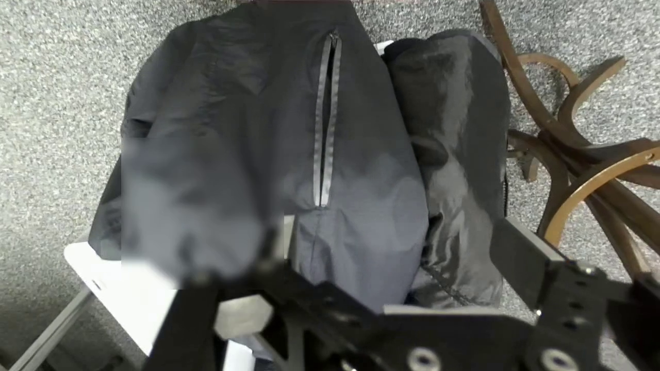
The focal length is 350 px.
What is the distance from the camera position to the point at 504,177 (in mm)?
379

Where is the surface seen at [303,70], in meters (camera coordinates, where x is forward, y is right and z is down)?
(0.331, -0.019, -0.108)

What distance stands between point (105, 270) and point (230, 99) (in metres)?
0.23

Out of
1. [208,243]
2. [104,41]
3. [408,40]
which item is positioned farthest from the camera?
[104,41]

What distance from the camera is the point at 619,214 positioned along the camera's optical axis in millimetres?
531

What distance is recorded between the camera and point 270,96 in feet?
1.09

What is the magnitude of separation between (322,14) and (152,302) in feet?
1.29

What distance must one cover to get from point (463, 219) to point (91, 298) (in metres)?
1.21

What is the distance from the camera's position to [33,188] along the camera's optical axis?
4.192ft

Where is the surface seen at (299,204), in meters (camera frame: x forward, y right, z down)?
(0.276, -0.019, 0.016)

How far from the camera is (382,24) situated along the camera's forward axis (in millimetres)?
890

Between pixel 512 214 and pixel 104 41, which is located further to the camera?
pixel 512 214

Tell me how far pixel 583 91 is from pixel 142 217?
94.4 cm

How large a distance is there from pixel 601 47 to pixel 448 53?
809mm

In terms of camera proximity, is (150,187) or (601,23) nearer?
(150,187)

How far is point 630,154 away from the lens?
43.2cm

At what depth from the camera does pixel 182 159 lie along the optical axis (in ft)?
0.99

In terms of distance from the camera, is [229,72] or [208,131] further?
[229,72]

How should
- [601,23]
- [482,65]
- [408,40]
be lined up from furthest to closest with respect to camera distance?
[601,23] > [408,40] > [482,65]

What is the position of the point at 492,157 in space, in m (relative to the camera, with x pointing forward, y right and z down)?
(0.332, 0.158, -0.026)

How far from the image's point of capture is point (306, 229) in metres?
0.28

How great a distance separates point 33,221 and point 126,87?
76.3 cm

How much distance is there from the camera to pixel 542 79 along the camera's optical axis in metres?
0.92
